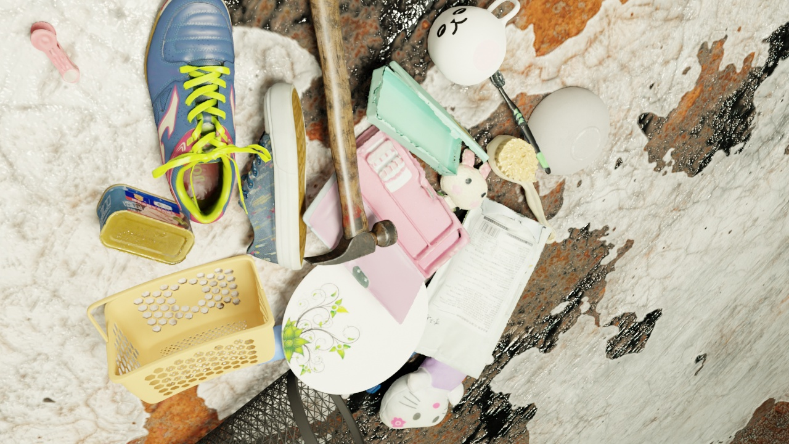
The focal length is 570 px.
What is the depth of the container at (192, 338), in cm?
67.7
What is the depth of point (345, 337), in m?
0.812
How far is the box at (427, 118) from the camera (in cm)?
68.6
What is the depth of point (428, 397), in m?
0.946
